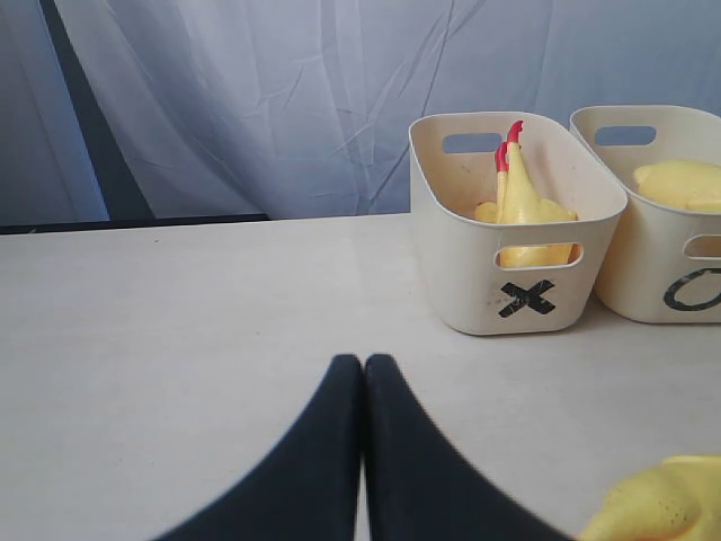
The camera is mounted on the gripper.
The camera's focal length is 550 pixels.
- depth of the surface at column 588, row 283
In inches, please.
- 21.0in
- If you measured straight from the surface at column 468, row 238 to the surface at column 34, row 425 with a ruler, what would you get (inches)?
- 15.9in
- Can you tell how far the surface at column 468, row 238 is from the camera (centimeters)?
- 48.5cm
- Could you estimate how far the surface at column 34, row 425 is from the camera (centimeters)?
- 47.5cm
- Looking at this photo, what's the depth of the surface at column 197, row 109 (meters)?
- 0.858m
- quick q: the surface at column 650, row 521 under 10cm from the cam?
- no
